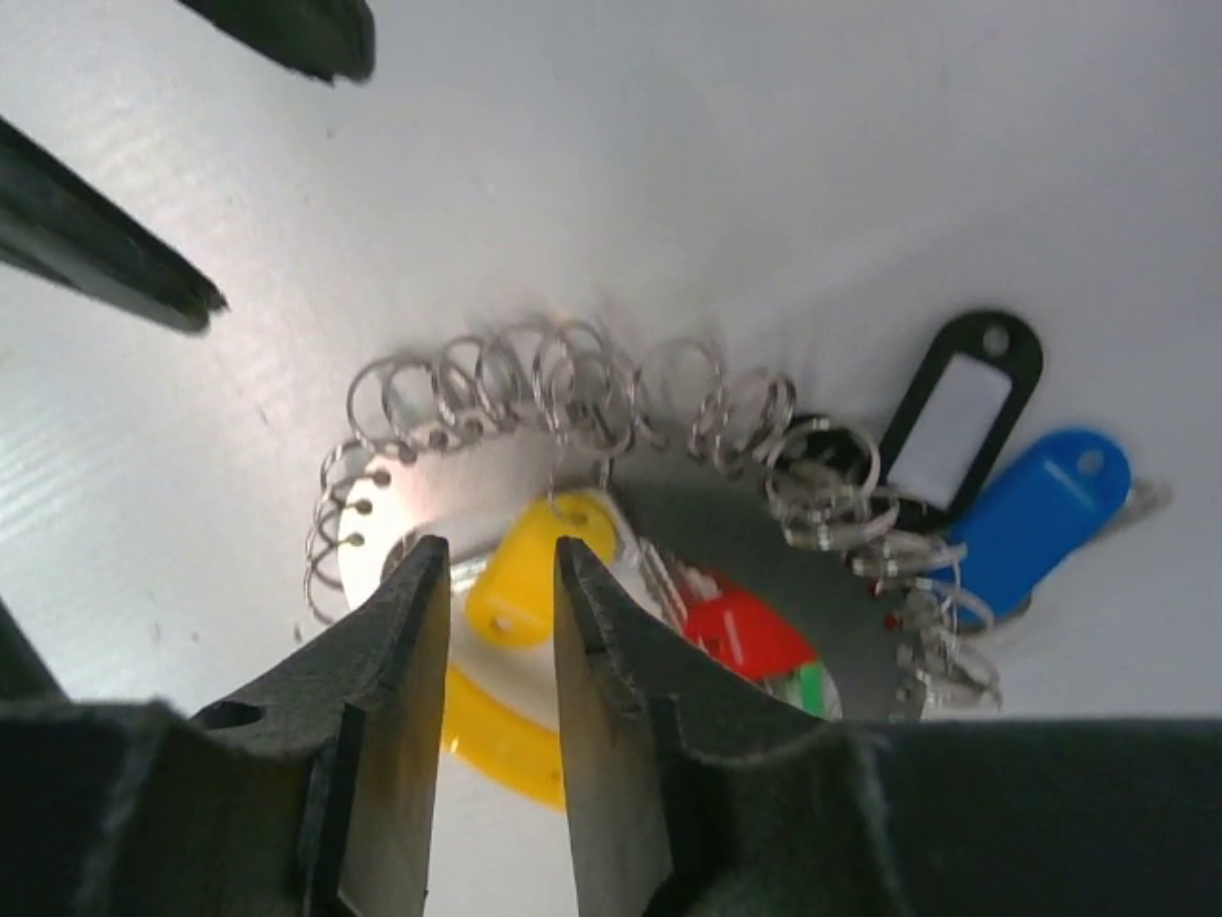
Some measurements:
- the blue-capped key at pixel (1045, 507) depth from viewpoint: 0.17m
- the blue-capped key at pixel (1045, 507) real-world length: 0.04m
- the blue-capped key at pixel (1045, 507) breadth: 0.02m
